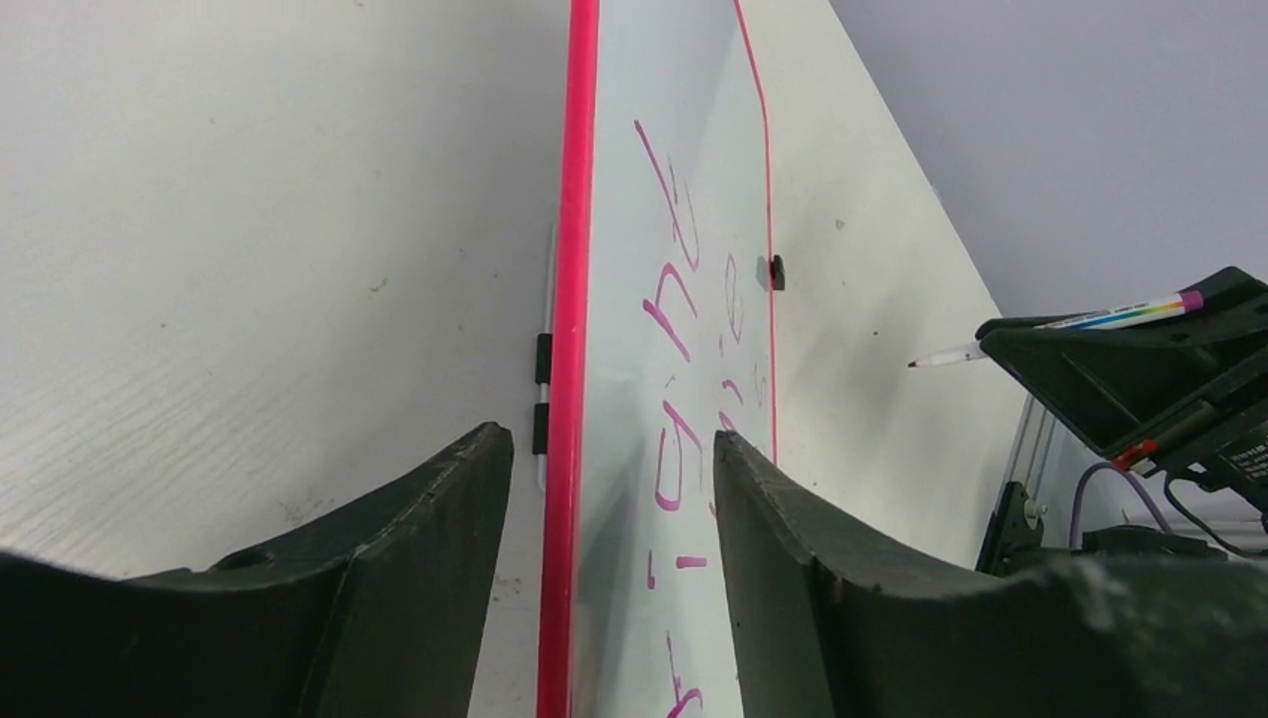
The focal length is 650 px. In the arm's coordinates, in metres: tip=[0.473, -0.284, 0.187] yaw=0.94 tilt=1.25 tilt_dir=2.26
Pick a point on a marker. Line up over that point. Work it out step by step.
Marker: at (1147, 313)
Where the gripper would land: (608, 440)
Error right in the image: about 0.296 m
Error up in the image: about 0.091 m
Image right, in the arm's axes = (cos(yaw), sin(yaw)) = (cos(0.94), sin(0.94)) = (0.590, 0.808)
Image up, in the arm's axes = (-sin(yaw), cos(yaw)) = (-0.808, 0.590)
Move = error right * image right + error up * image up = 0.296 * (0.590, 0.808) + 0.091 * (-0.808, 0.590) = (0.101, 0.293) m
Target = tip + move = (0.473, -0.284) + (0.101, 0.293) = (0.574, 0.009) m
Length of the move = sqrt(0.101^2 + 0.293^2) = 0.310 m
Lined up to begin with (within 0.02 m)? 0.310 >= 0.02, so no
